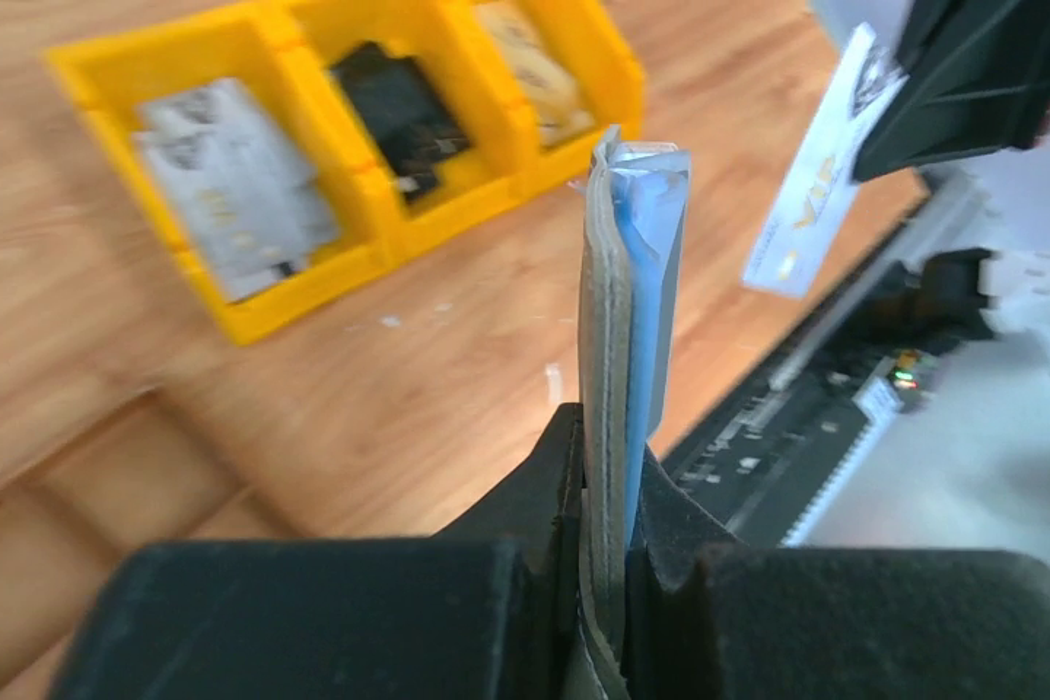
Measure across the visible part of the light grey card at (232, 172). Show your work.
True size ≈ 13.7 cm
Opposite edges: (183, 92), (293, 271)
Size in pixels = √((293 − 183)² + (271 − 92)²) = 210 px
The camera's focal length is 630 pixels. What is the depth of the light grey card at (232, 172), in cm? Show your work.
Distance from the camera = focal length × true size ÷ size in pixels = 630 × 13.7 ÷ 210 = 41.1 cm
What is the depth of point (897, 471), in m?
0.677
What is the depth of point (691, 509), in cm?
9.3
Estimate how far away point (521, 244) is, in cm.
52.7
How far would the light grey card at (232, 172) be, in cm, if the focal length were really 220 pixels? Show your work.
Distance from the camera = focal length × true size ÷ size in pixels = 220 × 13.7 ÷ 210 = 14.4 cm
